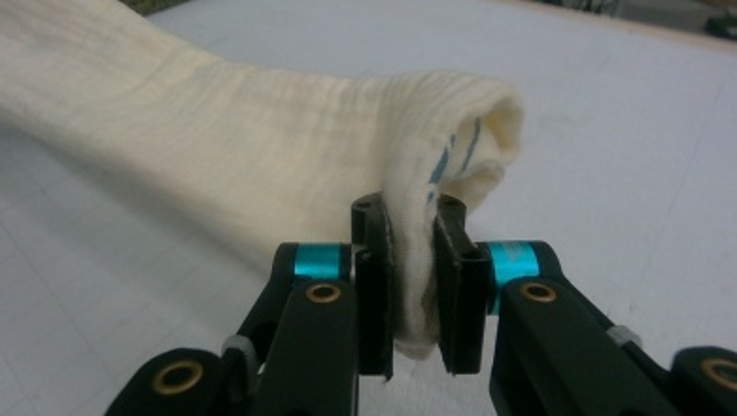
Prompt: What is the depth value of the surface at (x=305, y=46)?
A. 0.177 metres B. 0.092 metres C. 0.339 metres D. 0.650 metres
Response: C

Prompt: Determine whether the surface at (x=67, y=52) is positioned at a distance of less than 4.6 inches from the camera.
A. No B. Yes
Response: A

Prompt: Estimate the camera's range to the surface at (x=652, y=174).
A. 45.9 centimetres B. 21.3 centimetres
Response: B

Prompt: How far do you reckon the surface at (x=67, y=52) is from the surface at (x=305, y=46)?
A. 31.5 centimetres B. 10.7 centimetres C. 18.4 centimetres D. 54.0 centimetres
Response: C

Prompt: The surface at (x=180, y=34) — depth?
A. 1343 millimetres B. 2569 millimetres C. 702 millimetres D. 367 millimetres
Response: D

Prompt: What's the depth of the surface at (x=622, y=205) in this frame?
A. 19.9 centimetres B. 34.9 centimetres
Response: A

